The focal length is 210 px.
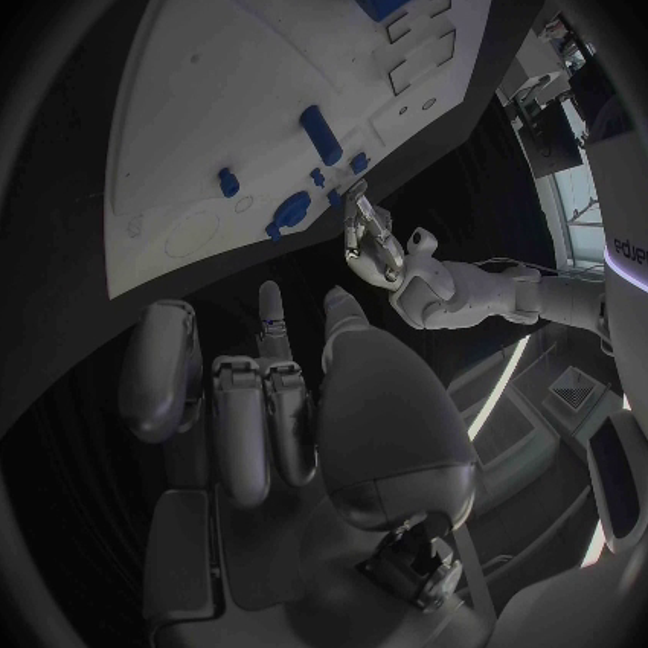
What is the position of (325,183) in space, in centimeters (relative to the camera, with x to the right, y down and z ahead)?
(0.3, -17.6, 29.3)

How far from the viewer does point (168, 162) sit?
81 millimetres

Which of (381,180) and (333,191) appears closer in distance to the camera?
(333,191)

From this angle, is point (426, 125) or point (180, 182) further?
point (426, 125)

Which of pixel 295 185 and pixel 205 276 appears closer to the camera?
pixel 295 185

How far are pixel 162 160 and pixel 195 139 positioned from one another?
0.068 feet

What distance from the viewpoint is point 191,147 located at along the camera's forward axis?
0.085 m

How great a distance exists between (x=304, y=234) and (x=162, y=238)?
1.247ft

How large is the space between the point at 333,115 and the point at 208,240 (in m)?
0.171

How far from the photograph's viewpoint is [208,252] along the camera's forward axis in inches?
9.14

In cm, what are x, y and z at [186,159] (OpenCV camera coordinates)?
(-8.0, -7.9, 9.0)

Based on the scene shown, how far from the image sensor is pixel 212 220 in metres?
0.184

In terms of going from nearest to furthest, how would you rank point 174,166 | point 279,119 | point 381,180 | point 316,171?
point 174,166, point 279,119, point 316,171, point 381,180

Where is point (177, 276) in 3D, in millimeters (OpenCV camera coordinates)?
(-196, -53, 230)

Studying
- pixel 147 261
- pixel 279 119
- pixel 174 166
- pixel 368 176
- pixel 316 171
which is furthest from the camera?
pixel 368 176

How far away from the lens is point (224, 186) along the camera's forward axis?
12.2 centimetres

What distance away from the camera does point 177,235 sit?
15.8 cm

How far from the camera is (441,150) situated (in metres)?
0.461

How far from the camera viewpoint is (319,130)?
0.122 metres

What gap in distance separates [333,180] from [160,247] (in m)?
0.252

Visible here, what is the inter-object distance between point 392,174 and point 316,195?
11.04 inches

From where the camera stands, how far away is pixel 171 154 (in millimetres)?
79

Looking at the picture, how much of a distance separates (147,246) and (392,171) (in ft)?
1.671
